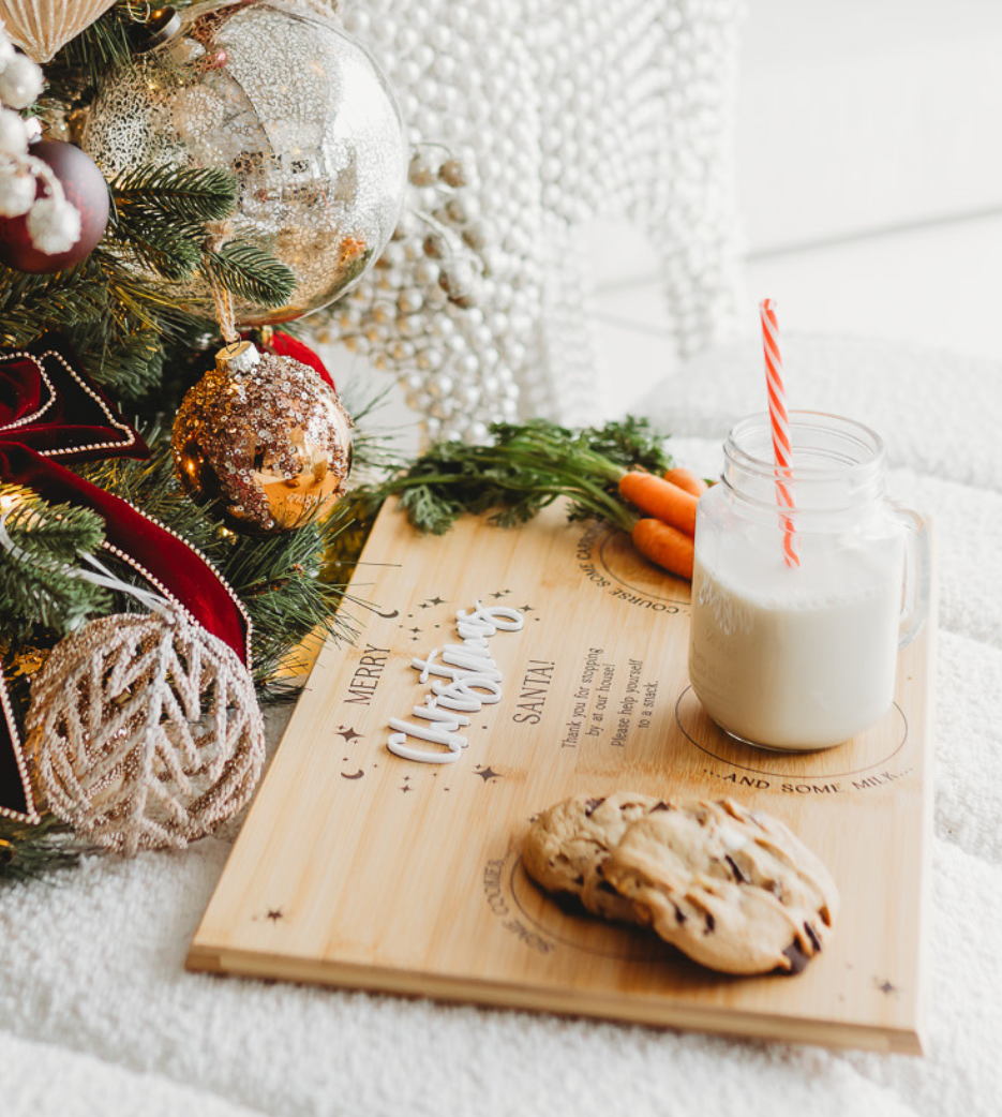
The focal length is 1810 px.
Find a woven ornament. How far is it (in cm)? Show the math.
Pixel: (146, 730)
Edge pixels: (91, 621), (194, 838)
Apparent span = √((194 − 91)² + (838 − 621)²) = 240 px
Real span ≈ 8.8 cm
Depth = focal length × real span / apparent span = 1810 × 8.8 / 240 = 66.4 cm
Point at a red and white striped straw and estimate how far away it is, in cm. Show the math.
Pixel: (779, 428)
Edge pixels: (767, 298), (792, 564)
Apparent span = √((792 − 767)² + (564 − 298)²) = 267 px
Real span ≈ 10.4 cm
Depth = focal length × real span / apparent span = 1810 × 10.4 / 267 = 70.5 cm
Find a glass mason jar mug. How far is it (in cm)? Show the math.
Pixel: (813, 606)
Edge pixels: (790, 749), (817, 415)
Apparent span = √((817 − 790)² + (749 − 415)²) = 335 px
Real span ≈ 12.9 cm
Depth = focal length × real span / apparent span = 1810 × 12.9 / 335 = 69.7 cm
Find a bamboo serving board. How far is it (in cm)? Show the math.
Pixel: (546, 742)
Edge pixels: (278, 759), (925, 865)
Apparent span = √((925 − 278)² + (865 − 759)²) = 656 px
Real span ≈ 25.1 cm
Depth = focal length × real span / apparent span = 1810 × 25.1 / 656 = 69.3 cm
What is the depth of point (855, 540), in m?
0.695
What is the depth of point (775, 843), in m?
0.639
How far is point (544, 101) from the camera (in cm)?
104.1
